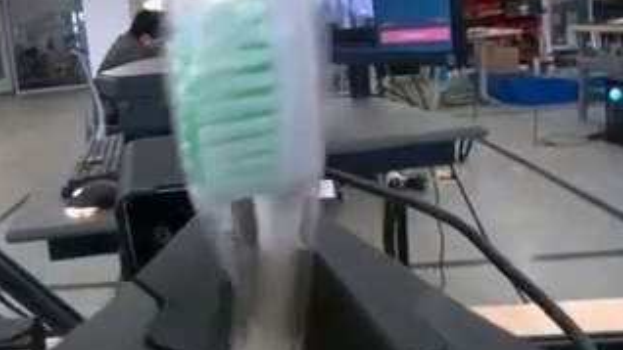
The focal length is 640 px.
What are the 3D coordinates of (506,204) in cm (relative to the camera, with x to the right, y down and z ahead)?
(104.8, 15.0, 375.7)

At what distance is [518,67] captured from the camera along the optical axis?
5697 millimetres

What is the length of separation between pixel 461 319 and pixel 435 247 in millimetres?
3121

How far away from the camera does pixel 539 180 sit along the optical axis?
13.516ft

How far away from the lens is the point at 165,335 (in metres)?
0.063

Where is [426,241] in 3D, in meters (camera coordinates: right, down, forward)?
(0.524, 0.308, 3.189)

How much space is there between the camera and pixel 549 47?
5556 mm

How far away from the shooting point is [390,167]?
1.042 meters

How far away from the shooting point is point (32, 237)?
0.888 metres

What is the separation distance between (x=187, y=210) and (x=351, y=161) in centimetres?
80.7

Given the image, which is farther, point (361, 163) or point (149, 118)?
point (361, 163)

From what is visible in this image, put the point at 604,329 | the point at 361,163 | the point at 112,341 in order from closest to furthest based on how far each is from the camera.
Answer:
the point at 112,341 < the point at 604,329 < the point at 361,163

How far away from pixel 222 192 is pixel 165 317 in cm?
1.7

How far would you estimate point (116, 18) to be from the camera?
15.001 feet

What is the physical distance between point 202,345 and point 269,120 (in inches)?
1.02

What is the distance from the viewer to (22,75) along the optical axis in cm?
446.5

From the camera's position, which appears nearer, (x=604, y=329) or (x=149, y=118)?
(x=149, y=118)

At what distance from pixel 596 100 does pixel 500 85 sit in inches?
28.71

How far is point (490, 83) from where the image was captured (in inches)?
227.53

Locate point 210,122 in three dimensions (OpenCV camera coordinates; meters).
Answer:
(-0.012, -0.006, 0.073)

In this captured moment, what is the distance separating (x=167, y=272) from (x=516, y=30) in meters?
5.868

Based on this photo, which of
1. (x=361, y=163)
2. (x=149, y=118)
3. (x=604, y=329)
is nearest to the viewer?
(x=149, y=118)

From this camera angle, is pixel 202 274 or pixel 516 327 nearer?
pixel 202 274
